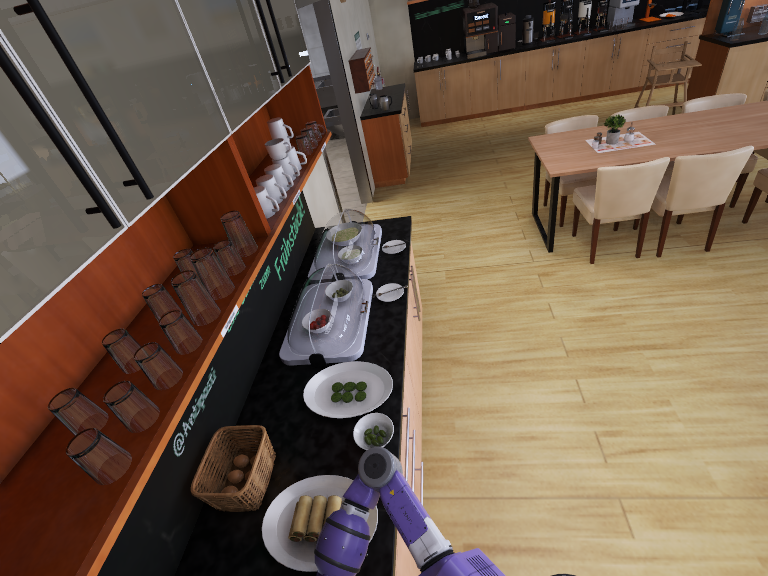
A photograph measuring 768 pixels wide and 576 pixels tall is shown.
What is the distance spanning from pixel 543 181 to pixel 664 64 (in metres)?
1.970

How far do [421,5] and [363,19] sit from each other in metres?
1.222

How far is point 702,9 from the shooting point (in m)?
5.715

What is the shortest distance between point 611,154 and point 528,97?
3860 millimetres

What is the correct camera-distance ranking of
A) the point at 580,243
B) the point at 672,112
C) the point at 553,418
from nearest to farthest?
1. the point at 553,418
2. the point at 580,243
3. the point at 672,112

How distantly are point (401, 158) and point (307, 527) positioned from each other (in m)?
4.478

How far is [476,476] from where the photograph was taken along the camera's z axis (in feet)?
7.066

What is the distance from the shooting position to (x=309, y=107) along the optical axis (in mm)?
2127

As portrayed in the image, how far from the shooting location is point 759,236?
3199mm

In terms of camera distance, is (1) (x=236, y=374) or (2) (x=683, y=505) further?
(2) (x=683, y=505)

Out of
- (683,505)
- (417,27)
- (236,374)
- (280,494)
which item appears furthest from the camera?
(417,27)

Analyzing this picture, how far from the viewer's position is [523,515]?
6.454 ft

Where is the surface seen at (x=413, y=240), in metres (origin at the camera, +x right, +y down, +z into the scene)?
(0.303, -0.487, 4.101)

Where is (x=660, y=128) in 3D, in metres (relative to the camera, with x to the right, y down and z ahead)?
(2.277, -1.314, 3.291)

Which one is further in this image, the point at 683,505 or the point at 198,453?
the point at 683,505

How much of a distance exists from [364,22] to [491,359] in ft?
17.338

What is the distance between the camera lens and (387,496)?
36.31 inches

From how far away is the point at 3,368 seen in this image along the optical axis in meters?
0.803

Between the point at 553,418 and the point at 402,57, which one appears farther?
the point at 402,57

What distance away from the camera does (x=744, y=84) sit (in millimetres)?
4499

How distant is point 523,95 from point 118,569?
713.6 cm

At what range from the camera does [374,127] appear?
477.4cm

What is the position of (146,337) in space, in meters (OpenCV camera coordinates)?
(-0.629, 0.131, 1.058)
